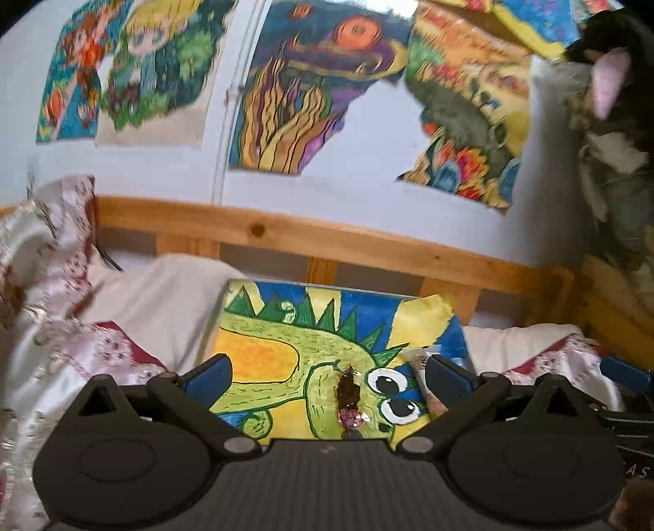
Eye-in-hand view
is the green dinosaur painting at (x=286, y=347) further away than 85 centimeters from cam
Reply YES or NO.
NO
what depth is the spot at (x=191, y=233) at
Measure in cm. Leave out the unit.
43.9
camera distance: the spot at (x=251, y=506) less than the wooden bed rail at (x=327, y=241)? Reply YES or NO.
YES
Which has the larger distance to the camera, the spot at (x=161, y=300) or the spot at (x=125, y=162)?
spot at (x=125, y=162)
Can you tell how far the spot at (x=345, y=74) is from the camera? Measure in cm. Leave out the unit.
41.0
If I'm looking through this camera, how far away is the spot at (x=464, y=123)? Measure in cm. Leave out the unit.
43.9
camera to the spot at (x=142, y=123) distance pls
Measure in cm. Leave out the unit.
41.9
